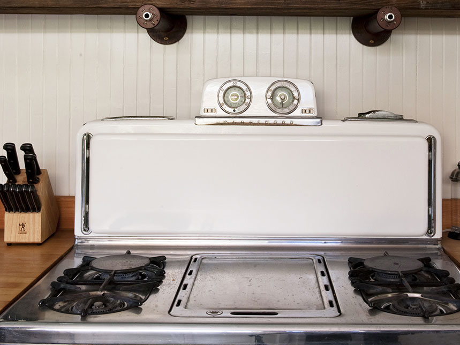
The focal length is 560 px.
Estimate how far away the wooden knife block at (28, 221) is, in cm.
161.0
